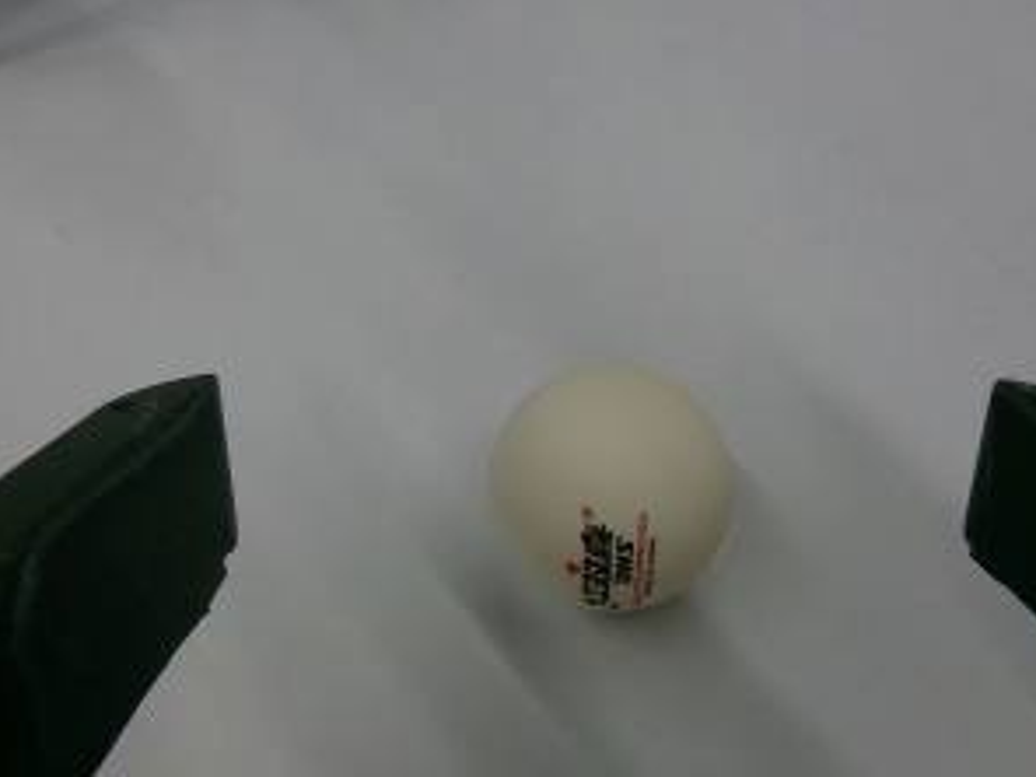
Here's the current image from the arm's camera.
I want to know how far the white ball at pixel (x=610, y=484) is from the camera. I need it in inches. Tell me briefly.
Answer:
The distance from the camera to the white ball at pixel (x=610, y=484) is 4.3in.
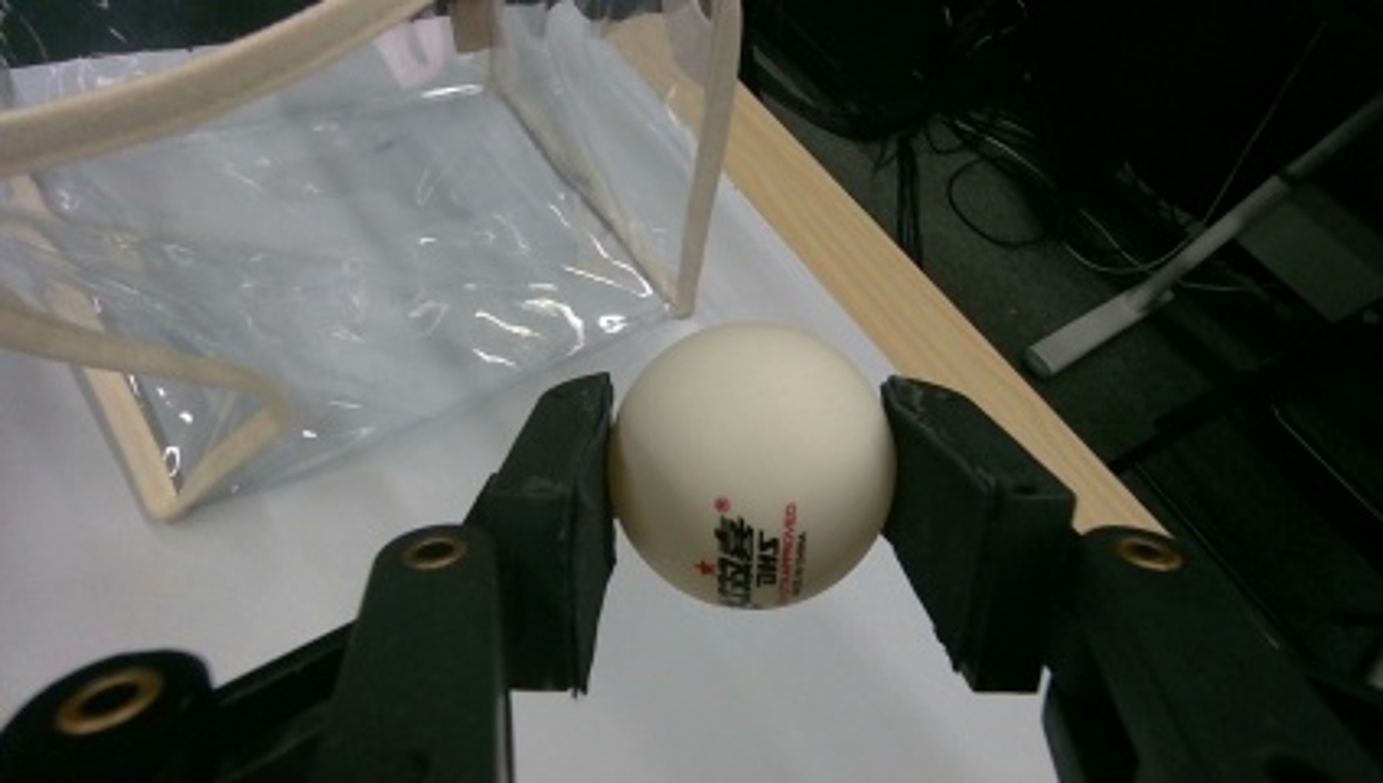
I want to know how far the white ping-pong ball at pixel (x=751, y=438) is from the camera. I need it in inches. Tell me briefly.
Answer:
The distance from the camera to the white ping-pong ball at pixel (x=751, y=438) is 3.2in.
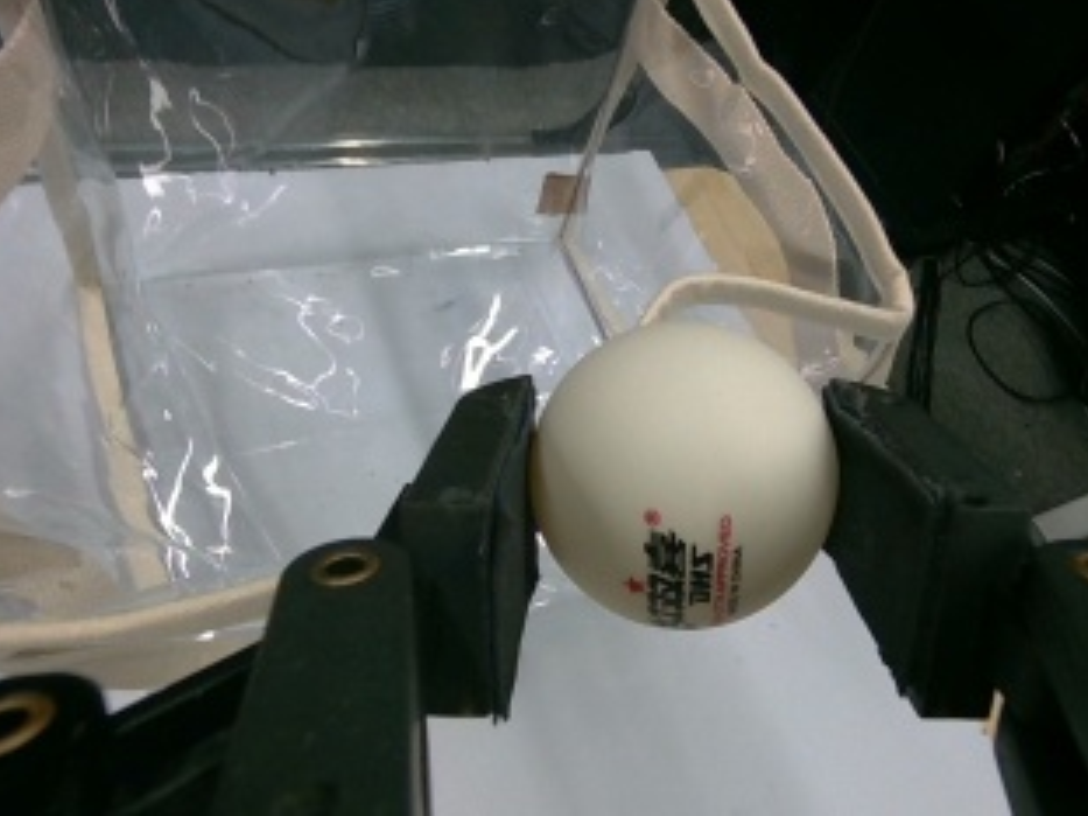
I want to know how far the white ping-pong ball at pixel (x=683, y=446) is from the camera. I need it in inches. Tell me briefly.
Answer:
The distance from the camera to the white ping-pong ball at pixel (x=683, y=446) is 3.3in.
